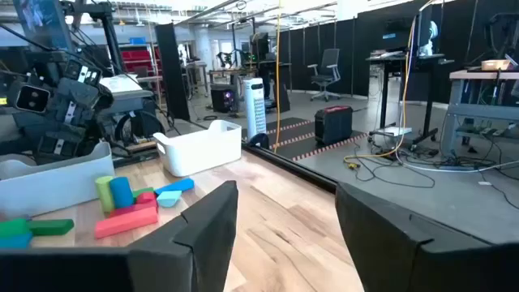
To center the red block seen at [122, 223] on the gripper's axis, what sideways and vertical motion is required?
23.5 cm left / 20.2 cm down
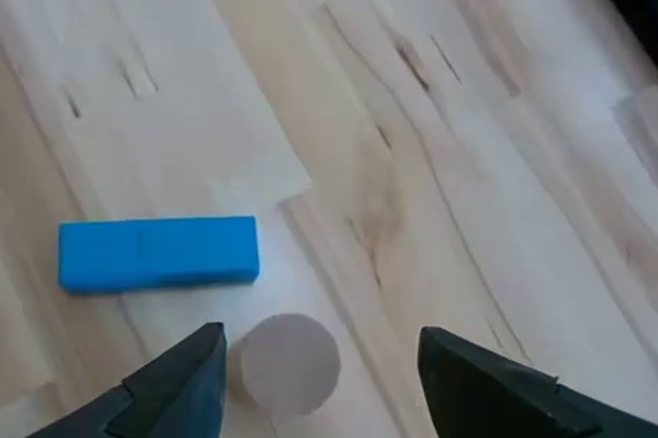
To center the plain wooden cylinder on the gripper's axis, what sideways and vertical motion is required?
0.9 cm left / 1.9 cm down
